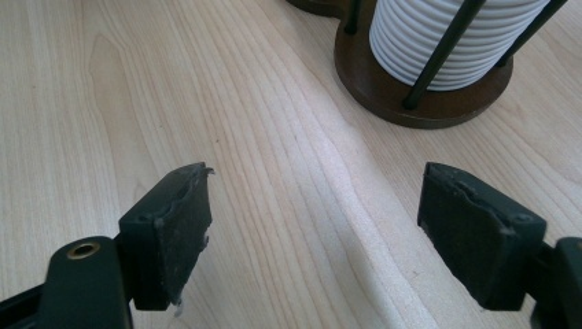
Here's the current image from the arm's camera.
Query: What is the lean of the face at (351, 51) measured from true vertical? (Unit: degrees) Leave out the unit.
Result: 87
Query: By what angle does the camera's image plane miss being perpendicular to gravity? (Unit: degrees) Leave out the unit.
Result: 22
